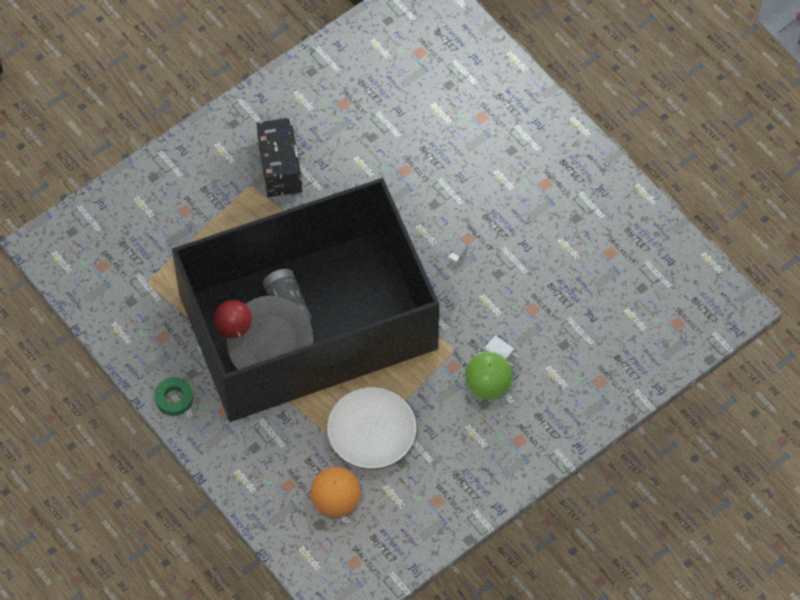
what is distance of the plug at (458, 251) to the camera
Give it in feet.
14.8 ft
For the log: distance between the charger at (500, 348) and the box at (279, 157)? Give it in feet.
1.7 ft
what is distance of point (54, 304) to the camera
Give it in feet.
14.7 ft
